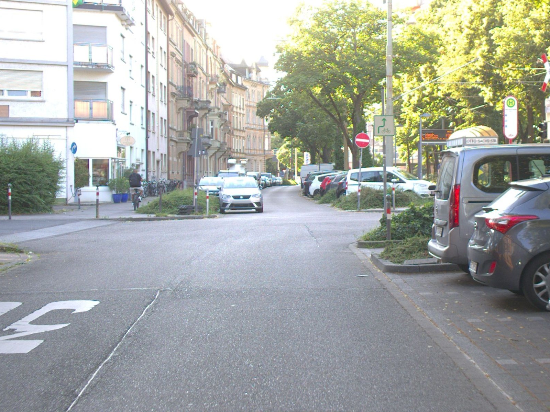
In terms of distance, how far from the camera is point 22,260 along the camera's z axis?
21033 millimetres

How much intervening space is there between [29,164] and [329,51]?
3057 centimetres

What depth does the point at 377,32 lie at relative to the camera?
224 ft

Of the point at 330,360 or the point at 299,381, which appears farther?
the point at 330,360

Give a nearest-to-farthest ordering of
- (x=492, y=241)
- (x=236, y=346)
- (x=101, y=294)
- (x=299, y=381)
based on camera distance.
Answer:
(x=299, y=381)
(x=236, y=346)
(x=492, y=241)
(x=101, y=294)

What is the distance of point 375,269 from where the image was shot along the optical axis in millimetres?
18034

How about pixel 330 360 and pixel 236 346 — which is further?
pixel 236 346

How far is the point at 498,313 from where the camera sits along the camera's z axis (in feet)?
41.7

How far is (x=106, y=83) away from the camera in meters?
63.3

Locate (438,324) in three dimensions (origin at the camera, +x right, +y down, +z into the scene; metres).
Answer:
(1.67, 1.21, 12.01)

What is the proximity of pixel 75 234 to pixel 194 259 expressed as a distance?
933cm

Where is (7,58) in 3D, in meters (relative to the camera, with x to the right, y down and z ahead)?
(-12.69, -6.97, 56.00)

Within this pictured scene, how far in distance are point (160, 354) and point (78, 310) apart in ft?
11.5

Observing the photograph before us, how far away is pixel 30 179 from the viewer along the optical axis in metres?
40.8

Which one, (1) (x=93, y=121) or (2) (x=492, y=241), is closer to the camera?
(2) (x=492, y=241)

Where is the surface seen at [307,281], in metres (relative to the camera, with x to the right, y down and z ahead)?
(0.45, 1.04, 16.33)

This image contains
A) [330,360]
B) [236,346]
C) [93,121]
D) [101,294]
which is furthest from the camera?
[93,121]

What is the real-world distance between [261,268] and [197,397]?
1010cm

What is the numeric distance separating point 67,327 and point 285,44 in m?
58.8

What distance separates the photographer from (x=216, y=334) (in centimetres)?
1128

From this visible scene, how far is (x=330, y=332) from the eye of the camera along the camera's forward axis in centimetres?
1150

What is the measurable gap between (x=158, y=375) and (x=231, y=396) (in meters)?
1.04

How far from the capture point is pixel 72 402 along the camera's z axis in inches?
318
